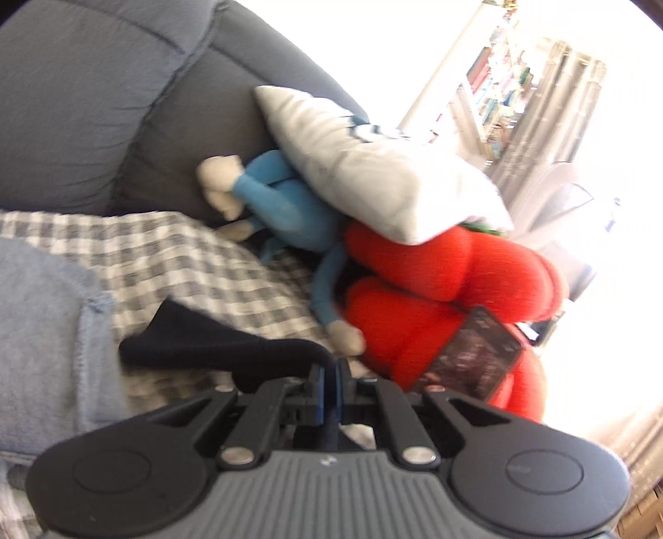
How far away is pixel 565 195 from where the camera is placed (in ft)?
2.08

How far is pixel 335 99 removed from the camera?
615mm

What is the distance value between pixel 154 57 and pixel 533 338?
2.800ft

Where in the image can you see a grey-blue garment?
(42, 332)

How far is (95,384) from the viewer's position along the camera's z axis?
11.6 cm

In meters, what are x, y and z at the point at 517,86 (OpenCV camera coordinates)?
(1.189, -1.285, 1.339)

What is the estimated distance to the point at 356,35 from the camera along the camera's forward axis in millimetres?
690

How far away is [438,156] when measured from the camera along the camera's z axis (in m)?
0.38

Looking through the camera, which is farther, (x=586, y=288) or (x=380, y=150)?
(x=586, y=288)

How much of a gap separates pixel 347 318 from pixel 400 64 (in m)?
1.03

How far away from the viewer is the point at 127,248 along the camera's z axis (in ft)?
0.91

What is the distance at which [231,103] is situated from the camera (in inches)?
15.91

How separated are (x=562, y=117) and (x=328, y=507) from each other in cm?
235.1

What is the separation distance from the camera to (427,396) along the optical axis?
88mm

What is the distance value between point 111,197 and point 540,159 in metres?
2.11

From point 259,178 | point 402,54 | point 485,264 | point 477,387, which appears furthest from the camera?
point 402,54

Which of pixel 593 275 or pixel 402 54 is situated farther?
pixel 402 54

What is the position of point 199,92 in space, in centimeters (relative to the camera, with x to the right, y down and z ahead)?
(-19.1, -29.9, 36.5)
